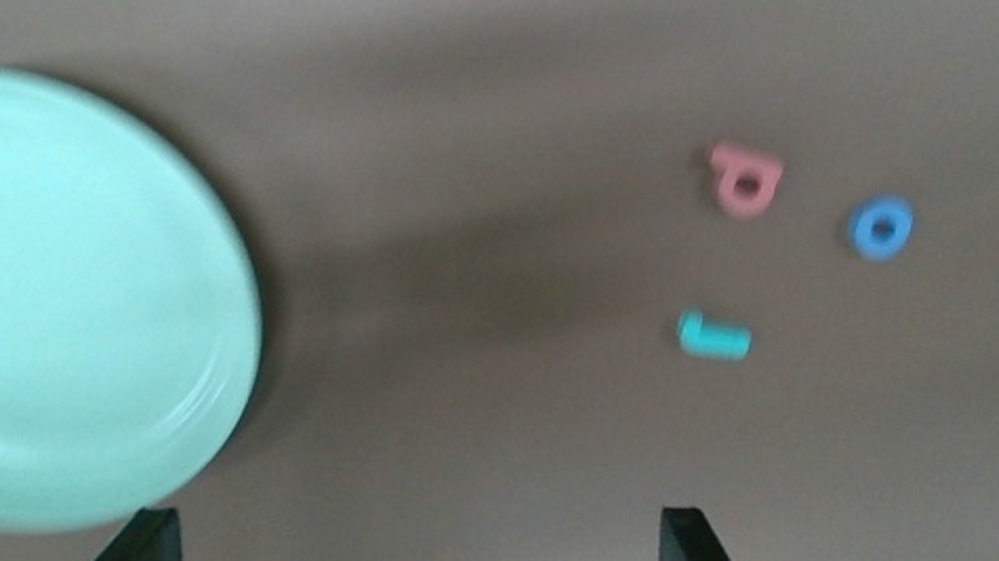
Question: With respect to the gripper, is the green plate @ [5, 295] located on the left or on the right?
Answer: left

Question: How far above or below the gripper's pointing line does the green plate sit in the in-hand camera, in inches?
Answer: up by 0.6 inches

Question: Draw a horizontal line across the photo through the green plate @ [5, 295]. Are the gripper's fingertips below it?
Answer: yes

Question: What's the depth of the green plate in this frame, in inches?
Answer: 13.3 inches

